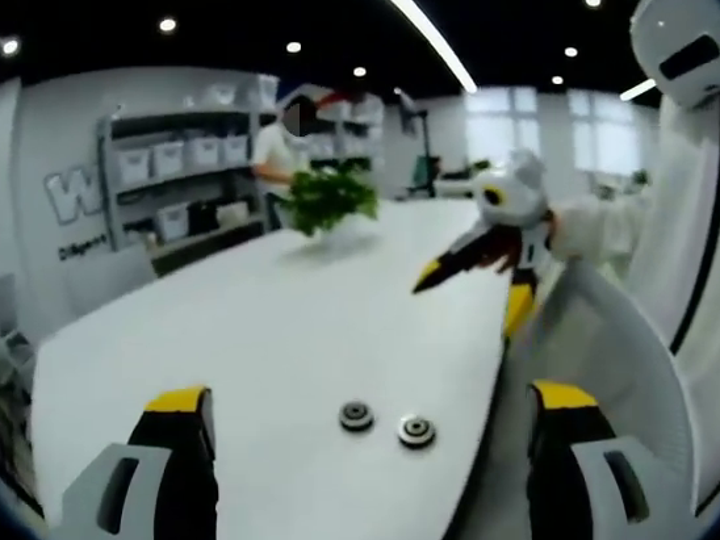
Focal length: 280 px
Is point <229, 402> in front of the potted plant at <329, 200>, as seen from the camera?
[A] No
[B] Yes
B
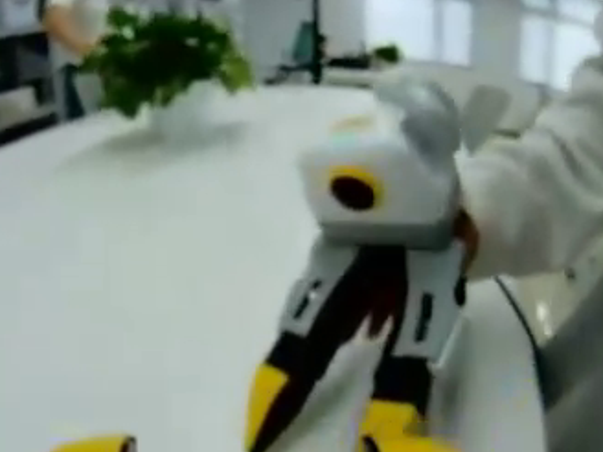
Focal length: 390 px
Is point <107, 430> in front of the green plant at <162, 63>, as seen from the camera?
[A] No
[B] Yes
B
